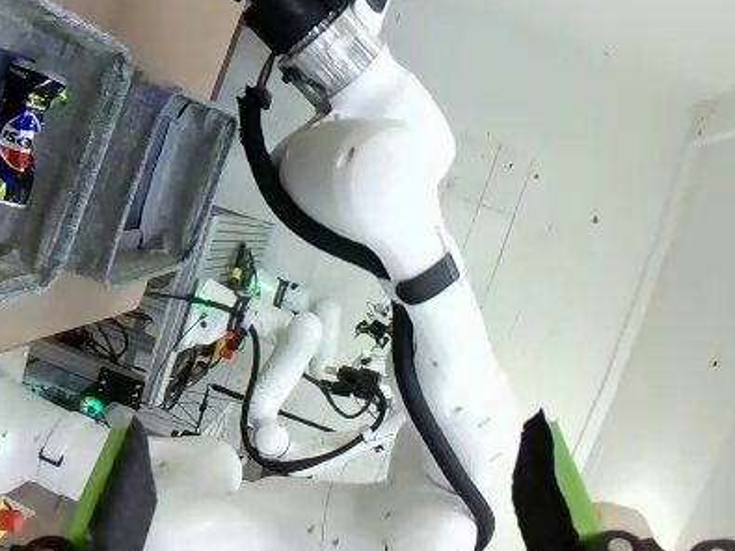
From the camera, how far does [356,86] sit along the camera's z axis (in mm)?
557

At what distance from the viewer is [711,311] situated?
2.820 meters

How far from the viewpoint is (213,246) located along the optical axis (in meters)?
2.018

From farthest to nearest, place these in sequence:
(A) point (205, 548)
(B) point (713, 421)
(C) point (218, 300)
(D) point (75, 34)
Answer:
(B) point (713, 421) → (C) point (218, 300) → (A) point (205, 548) → (D) point (75, 34)

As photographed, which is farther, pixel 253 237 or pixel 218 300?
pixel 253 237

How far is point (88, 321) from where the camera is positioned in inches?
32.53

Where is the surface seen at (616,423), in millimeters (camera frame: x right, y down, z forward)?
(1372, 803, 3480)

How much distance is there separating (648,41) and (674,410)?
1759 millimetres

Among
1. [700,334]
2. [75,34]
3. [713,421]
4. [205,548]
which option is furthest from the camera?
[700,334]

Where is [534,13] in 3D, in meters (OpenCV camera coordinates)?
(0.900, -1.353, 3.296)

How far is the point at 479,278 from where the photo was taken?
3.717 m

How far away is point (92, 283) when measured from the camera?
806 millimetres

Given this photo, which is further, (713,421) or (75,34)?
(713,421)

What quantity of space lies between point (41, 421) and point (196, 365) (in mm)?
1371

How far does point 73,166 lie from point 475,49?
3.397 metres

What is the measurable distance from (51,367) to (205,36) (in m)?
1.652

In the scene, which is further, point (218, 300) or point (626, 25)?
point (626, 25)

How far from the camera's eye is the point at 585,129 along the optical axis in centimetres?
362.0

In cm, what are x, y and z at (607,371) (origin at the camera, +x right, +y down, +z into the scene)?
(139.2, 55.0, 372.4)

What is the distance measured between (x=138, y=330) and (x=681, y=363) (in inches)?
94.68

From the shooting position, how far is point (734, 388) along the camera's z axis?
2431mm

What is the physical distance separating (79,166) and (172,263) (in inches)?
13.36

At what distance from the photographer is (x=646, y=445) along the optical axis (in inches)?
120.31
